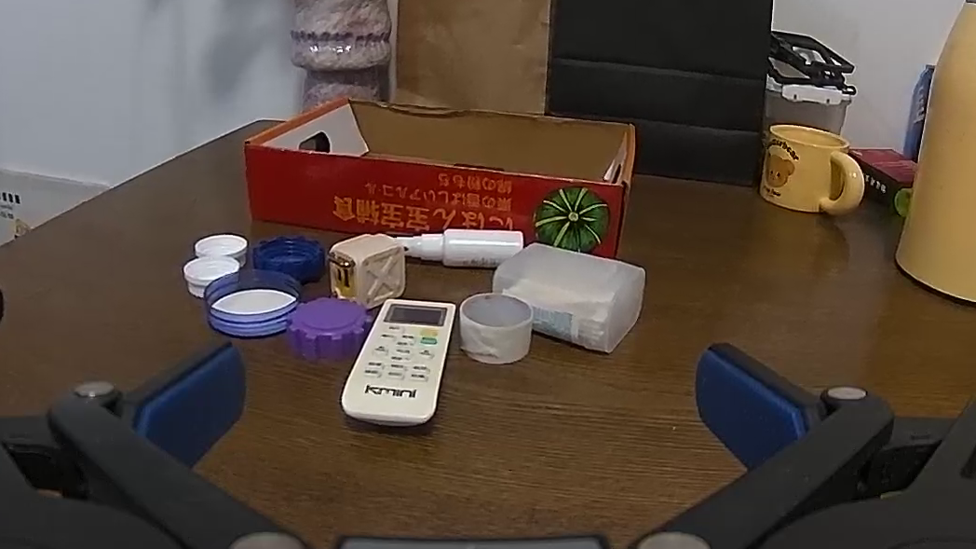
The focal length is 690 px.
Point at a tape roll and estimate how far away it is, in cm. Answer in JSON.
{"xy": [494, 325], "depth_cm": 41.4}
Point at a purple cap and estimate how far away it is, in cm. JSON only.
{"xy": [329, 329], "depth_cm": 40.3}
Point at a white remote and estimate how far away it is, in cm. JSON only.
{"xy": [401, 363], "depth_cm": 36.2}
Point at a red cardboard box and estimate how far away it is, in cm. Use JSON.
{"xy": [349, 165], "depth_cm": 56.8}
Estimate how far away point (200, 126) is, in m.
1.069
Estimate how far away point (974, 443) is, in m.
0.065
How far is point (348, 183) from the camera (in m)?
0.575
